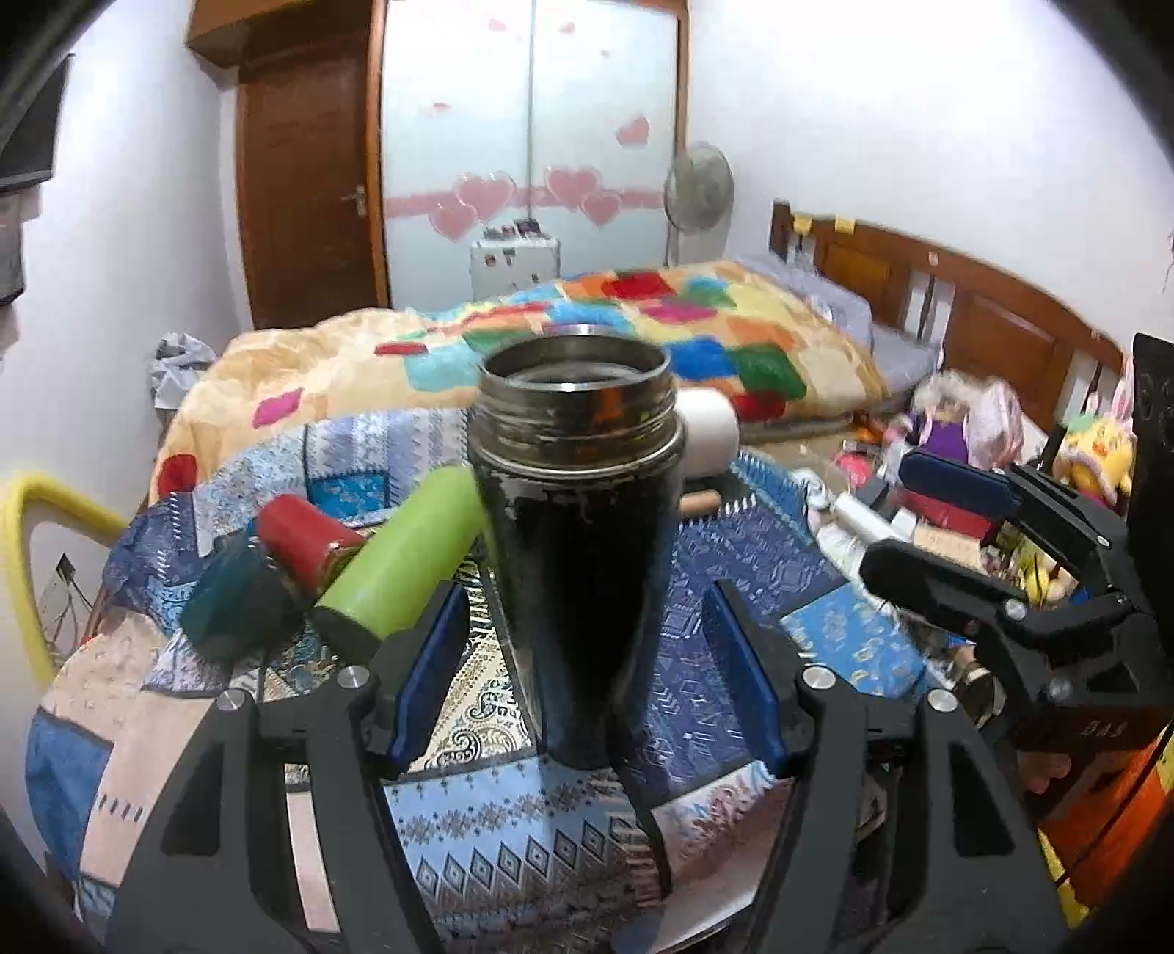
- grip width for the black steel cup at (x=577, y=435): 2.3 inches
